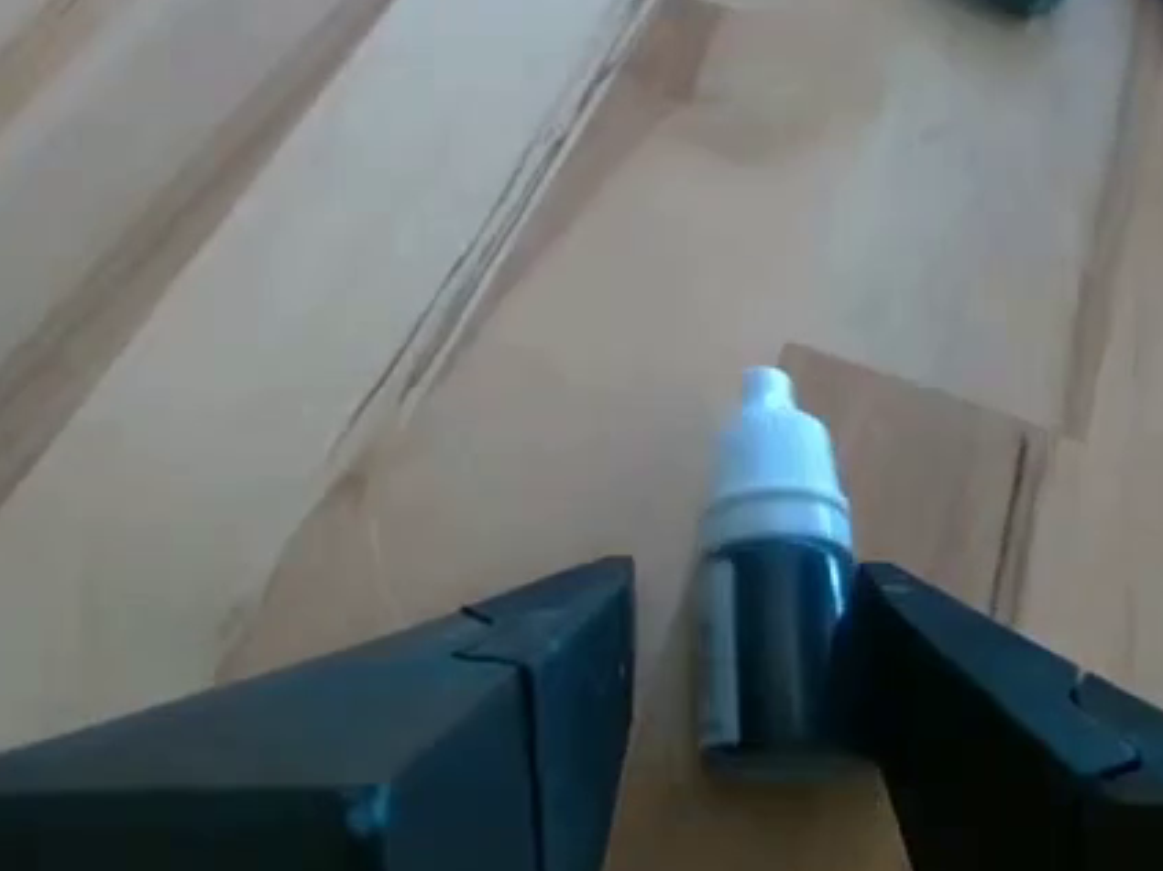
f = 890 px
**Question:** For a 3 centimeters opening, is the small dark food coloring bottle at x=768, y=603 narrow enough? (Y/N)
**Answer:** Y

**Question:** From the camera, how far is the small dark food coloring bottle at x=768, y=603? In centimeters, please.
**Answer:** I'd say 9.9 centimeters.

